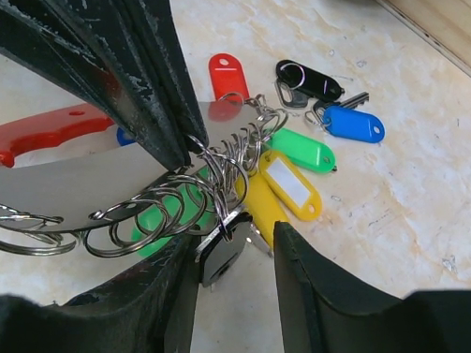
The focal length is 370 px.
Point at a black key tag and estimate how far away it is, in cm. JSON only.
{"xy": [301, 79], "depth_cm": 24.5}
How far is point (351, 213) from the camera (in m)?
0.225
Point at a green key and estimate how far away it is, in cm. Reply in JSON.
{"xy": [303, 151], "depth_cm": 22.2}
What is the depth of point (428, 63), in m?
0.303
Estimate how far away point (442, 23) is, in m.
0.296
